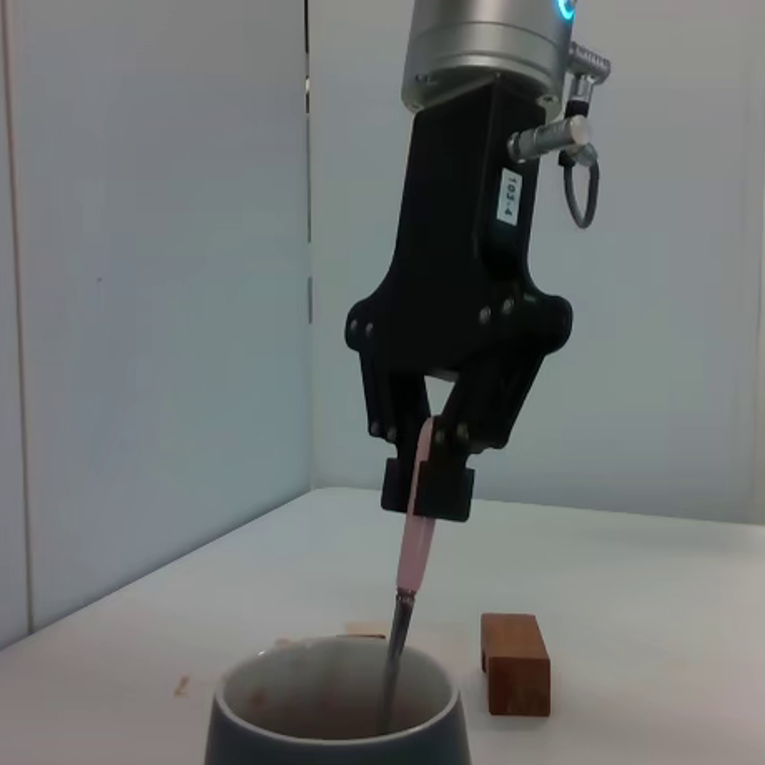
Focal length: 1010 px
Prompt: width of the block seen at x=516, y=664?
Response: 3.3 cm

Prompt: What depth would a depth sensor at the camera report for the block seen at x=516, y=664?
Response: 49.2 cm

Prompt: Estimate the distance between the camera and the cup seen at x=338, y=719.
Response: 36.0 cm

